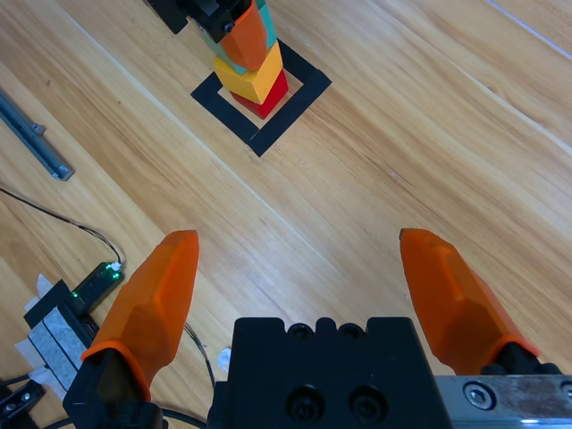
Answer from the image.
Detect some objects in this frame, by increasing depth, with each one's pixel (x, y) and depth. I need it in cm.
yellow block: [255, 86]; 27.8 cm
red block: [281, 87]; 32.8 cm
black square tape outline: [314, 81]; 34.3 cm

